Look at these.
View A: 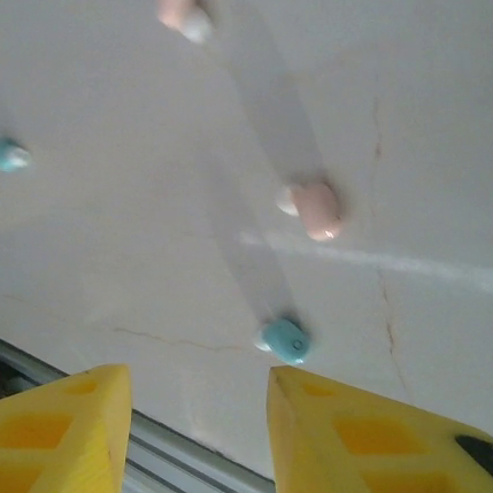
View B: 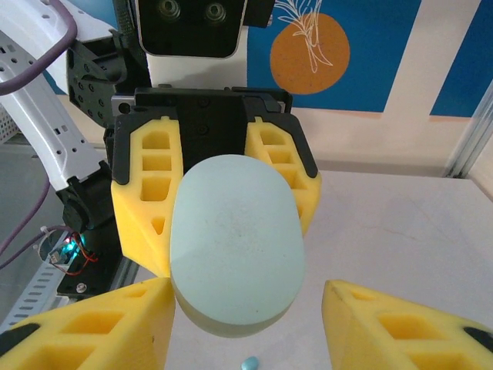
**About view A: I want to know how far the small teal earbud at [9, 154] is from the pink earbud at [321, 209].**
Roughly 19.2 cm.

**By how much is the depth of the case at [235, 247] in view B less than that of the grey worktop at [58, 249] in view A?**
21.0 cm.

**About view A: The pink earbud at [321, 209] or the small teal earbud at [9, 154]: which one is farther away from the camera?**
The small teal earbud.

